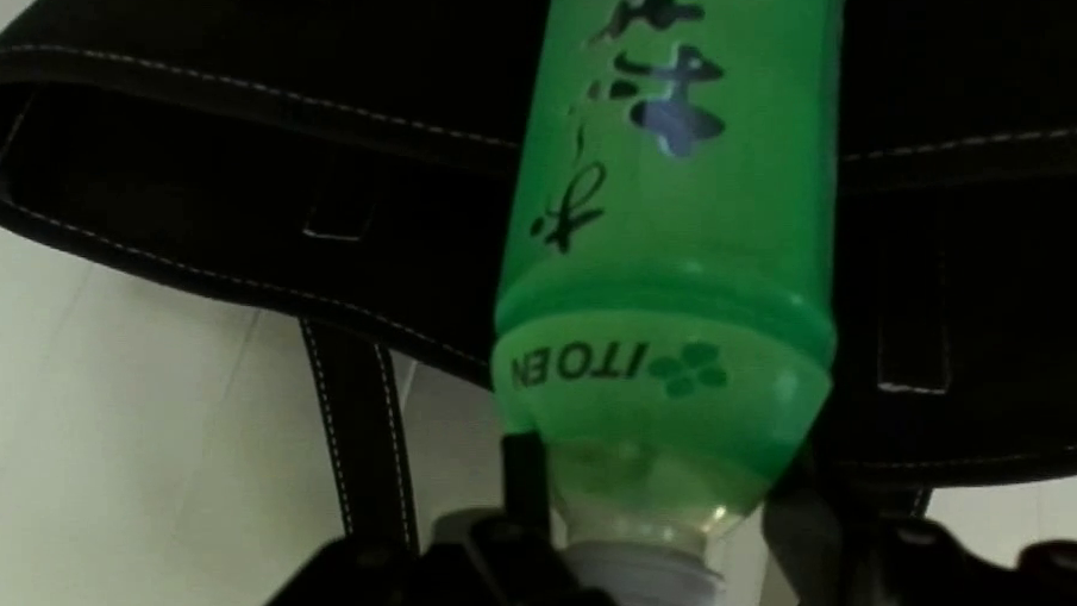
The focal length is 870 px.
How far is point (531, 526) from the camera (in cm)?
12.8
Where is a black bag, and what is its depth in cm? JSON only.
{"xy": [1072, 363], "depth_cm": 30.8}
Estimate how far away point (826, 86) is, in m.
0.17
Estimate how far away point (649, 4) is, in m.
0.17
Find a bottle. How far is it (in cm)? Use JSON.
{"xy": [664, 345], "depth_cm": 14.5}
